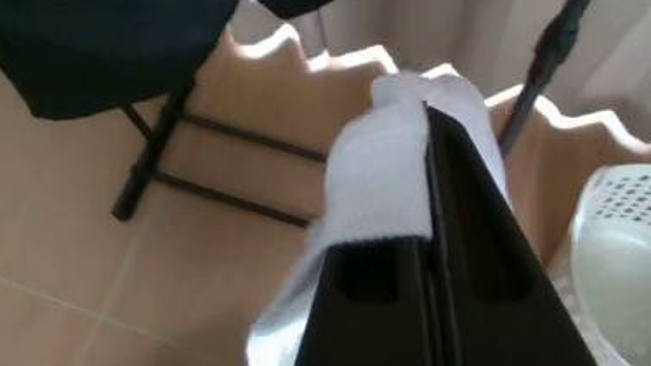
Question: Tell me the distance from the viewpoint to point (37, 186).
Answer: 1.43 m.

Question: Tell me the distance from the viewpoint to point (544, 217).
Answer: 1.30 m.

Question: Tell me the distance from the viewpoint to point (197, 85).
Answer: 1.49 m.

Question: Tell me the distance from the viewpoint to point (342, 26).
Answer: 1.31 m.

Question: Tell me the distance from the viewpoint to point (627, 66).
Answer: 1.11 m.

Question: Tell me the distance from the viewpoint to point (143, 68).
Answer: 0.70 m.

